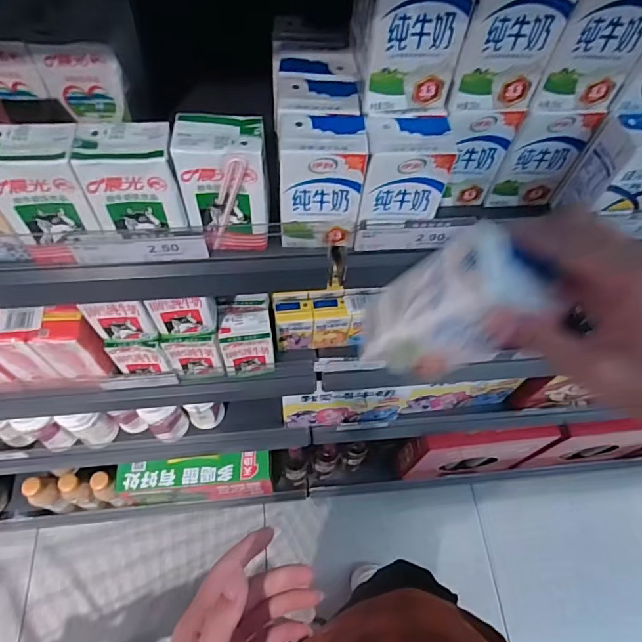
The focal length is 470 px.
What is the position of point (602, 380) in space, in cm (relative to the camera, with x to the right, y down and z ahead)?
(14.5, 3.1, 24.4)

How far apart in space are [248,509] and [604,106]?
122.8 centimetres

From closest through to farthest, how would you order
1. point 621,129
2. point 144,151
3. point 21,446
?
point 144,151, point 621,129, point 21,446

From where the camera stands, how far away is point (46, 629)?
1145 mm

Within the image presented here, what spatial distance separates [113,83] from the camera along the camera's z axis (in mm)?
415

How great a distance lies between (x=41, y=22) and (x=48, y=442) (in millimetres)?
706

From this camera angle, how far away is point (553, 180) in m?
0.445

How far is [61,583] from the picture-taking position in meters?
1.181

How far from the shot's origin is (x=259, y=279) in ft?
1.996

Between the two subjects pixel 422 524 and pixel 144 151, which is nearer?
pixel 144 151

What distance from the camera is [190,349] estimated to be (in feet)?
1.926

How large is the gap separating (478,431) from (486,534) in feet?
1.646

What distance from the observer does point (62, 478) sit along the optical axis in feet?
3.639

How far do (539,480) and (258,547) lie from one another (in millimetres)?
1127

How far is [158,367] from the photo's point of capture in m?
0.611

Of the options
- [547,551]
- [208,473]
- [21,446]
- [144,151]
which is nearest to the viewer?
[144,151]

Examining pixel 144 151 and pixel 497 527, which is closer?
pixel 144 151

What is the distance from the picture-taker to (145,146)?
33.2cm

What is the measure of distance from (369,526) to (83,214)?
1235 mm

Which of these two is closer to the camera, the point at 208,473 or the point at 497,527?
the point at 208,473

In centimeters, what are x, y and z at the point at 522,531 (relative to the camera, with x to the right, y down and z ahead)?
(54.8, 57.3, 128.7)

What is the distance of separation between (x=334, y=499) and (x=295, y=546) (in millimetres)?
163

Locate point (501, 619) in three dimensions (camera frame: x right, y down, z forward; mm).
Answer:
(488, 807, 1279)
